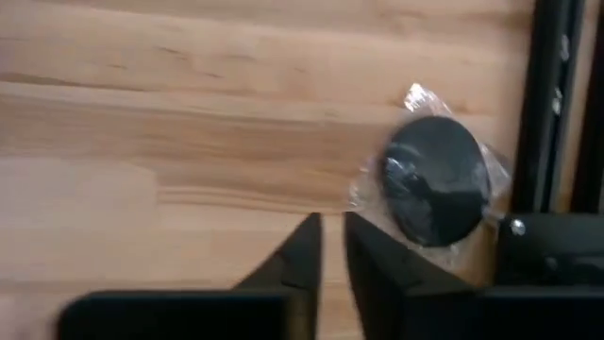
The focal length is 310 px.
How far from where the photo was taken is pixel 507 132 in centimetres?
23.4

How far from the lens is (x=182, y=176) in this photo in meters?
0.199

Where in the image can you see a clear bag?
(434, 179)

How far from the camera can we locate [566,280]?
20.8 cm

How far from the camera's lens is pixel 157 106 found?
192mm

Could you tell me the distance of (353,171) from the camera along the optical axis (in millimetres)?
217

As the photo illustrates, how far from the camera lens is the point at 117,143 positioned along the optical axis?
7.49 inches

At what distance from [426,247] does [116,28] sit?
0.255 metres

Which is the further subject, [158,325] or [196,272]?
[196,272]

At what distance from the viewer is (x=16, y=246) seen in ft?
0.613

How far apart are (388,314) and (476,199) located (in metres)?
0.195

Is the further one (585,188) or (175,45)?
(585,188)

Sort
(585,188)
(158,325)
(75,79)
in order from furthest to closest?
(585,188)
(75,79)
(158,325)

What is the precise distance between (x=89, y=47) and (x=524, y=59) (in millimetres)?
300

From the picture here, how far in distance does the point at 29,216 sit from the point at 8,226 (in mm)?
13

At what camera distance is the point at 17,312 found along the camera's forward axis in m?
0.191

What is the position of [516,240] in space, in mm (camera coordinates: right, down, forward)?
(153, 52, 223)

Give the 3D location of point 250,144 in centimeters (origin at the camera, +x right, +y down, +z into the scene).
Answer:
(-3.8, -1.7, 20.4)
